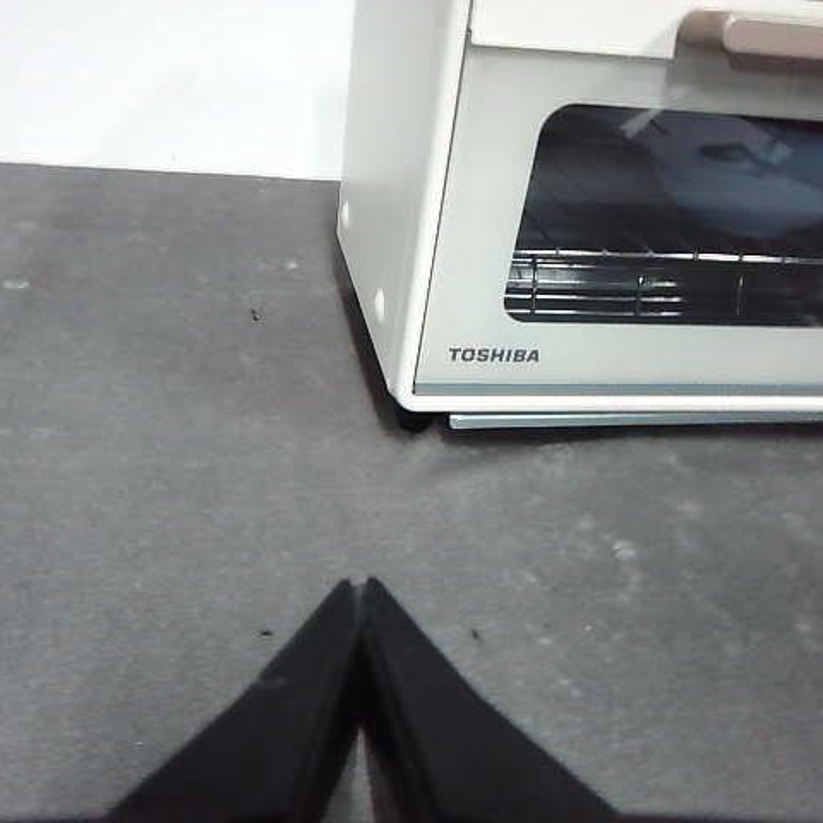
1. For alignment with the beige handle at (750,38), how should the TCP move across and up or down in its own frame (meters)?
right 0.123 / up 0.095
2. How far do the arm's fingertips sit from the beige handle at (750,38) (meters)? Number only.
0.230
